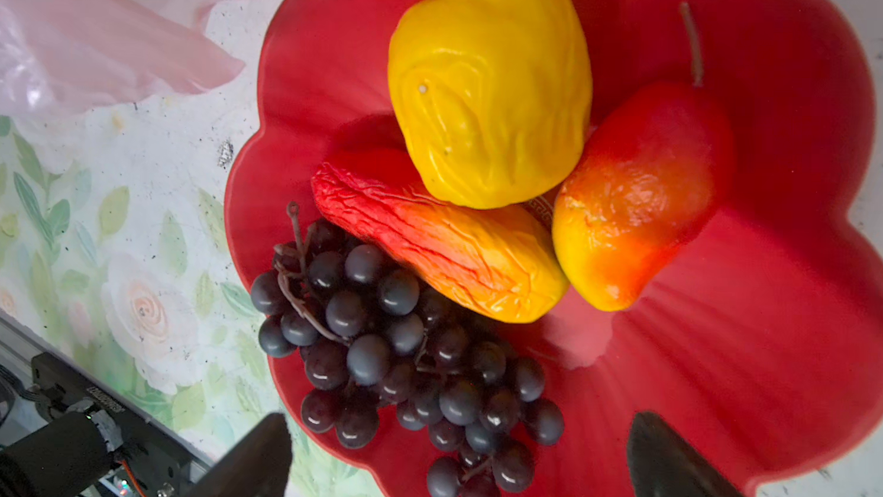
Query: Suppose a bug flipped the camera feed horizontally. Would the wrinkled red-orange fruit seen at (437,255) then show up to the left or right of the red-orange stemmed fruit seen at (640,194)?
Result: Right.
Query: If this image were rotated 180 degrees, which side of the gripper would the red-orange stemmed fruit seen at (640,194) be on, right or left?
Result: Left.
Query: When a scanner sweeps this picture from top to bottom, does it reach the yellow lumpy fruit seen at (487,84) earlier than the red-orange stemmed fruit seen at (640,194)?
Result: Yes.
